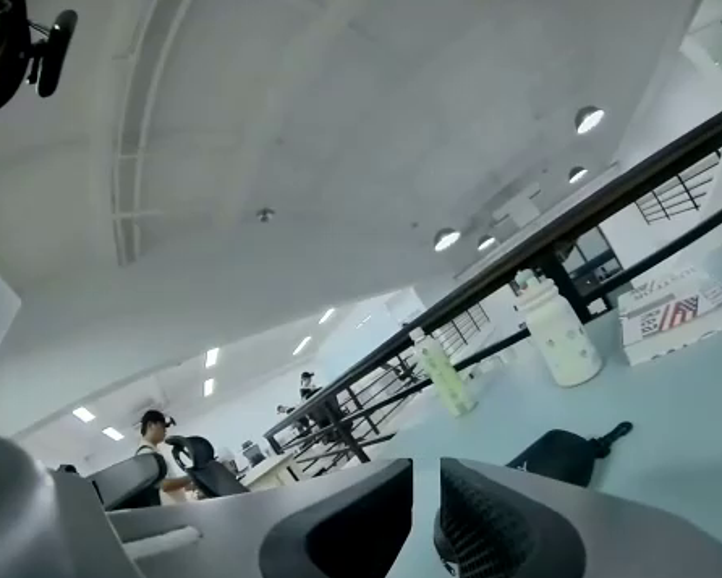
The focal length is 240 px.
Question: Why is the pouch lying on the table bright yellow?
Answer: It isn't yellow; it's black.

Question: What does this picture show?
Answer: A tilted view past a gripper's jaws shows a pale table with two bottles, a dark pouch and a box, beside a dark railing in a large white room with people in the background.

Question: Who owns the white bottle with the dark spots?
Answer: Can't tell from the photo.

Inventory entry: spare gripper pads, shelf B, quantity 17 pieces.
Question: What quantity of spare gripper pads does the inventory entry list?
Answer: The entry lists 17 pieces.

Question: What's the 3D distance the case at (560, 455) to the spot at (489, 165)? Round it. Don't use digits.
Answer: five hundred ninety-seven centimetres

Question: From this vantage point, how far off is the case at (560, 455)? Round it. Don't use digits.
Answer: thirteen centimetres

